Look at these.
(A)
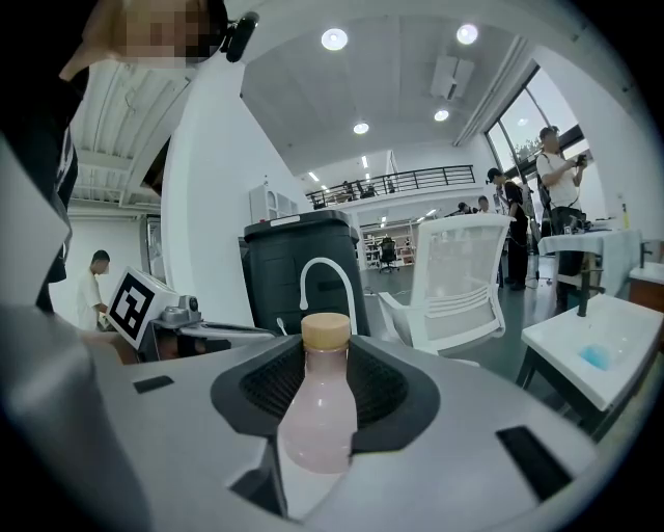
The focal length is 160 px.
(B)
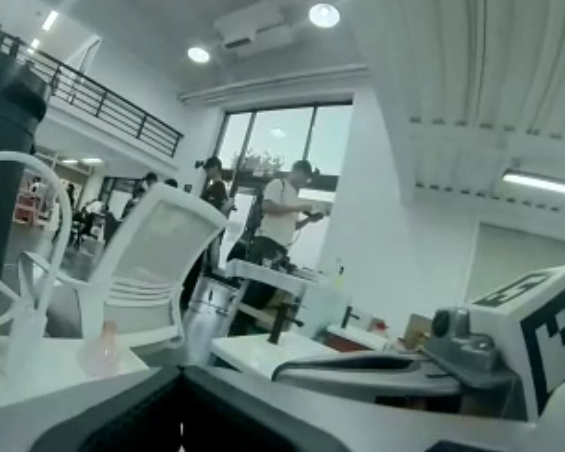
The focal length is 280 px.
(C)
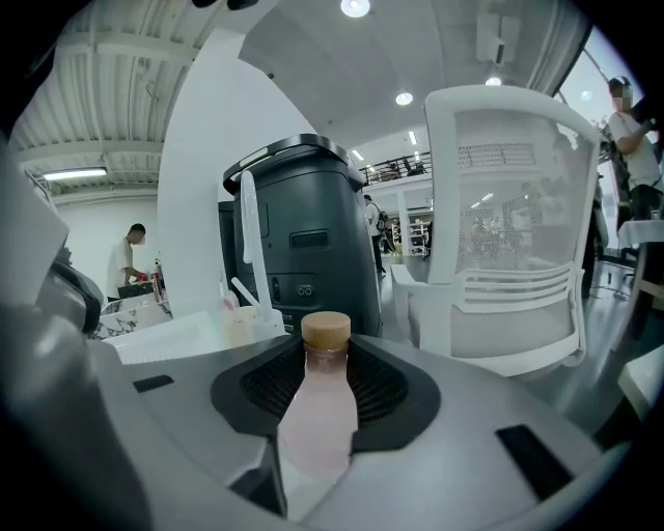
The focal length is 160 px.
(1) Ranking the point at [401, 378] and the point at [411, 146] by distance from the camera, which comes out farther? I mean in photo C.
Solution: point at [411, 146]
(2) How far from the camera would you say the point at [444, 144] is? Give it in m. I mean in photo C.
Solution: 0.17
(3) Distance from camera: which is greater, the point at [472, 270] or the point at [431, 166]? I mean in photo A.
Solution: point at [431, 166]
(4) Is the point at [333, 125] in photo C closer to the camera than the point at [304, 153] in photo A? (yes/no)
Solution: yes
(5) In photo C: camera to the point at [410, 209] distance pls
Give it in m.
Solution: 5.18
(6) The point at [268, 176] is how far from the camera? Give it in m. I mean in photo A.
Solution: 2.27
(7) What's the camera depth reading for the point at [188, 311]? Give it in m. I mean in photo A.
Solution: 0.16
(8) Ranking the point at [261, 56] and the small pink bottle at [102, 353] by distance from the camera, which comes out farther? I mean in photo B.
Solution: point at [261, 56]
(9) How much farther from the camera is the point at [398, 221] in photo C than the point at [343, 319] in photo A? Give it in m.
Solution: 5.40
